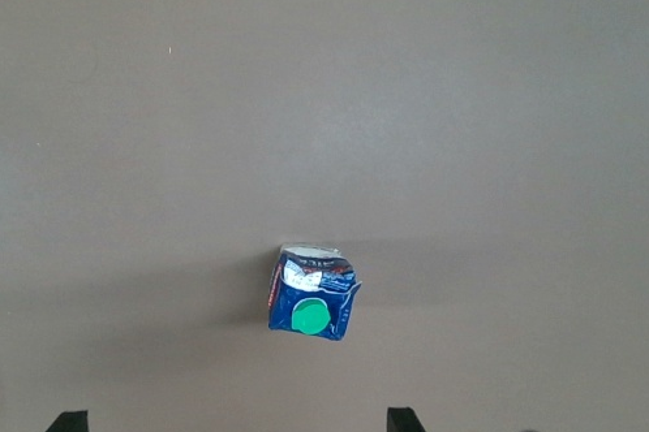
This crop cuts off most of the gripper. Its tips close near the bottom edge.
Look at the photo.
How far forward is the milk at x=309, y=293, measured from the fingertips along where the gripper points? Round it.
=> 28 cm
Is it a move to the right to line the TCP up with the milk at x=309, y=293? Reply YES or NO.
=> YES
